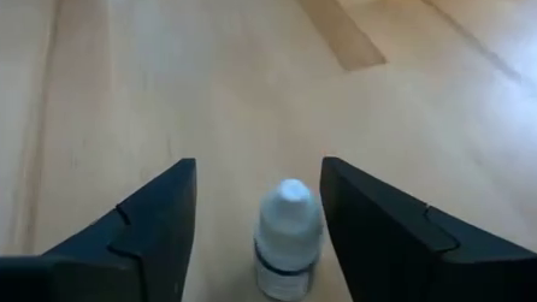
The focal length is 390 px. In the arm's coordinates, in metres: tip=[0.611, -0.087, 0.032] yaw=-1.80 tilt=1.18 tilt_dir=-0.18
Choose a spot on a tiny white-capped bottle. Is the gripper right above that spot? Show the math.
Tiny white-capped bottle: at (285, 241)
Spot straight below the gripper: (275, 235)
Gap right in the picture ≈ 0.002 m
Gap up in the picture ≈ -0.019 m
Picture right, in the arm's axes = (cos(yaw), sin(yaw)) = (cos(-1.80), sin(-1.80)) = (-0.227, -0.974)
Picture up, in the arm's axes = (-sin(yaw), cos(yaw)) = (0.974, -0.227)
Move = gap right * picture right + gap up * picture up = 0.002 * (-0.227, -0.974) + (-0.019) * (0.974, -0.227) = (-0.019, 0.002) m
New position = tip + move = (0.611, -0.087) + (-0.019, 0.002) = (0.592, -0.085) m
Length of the move = sqrt((-0.019)^2 + 0.002^2) = 0.019 m
Lined up (within 0.02 m)? 0.019 < 0.02, so yes
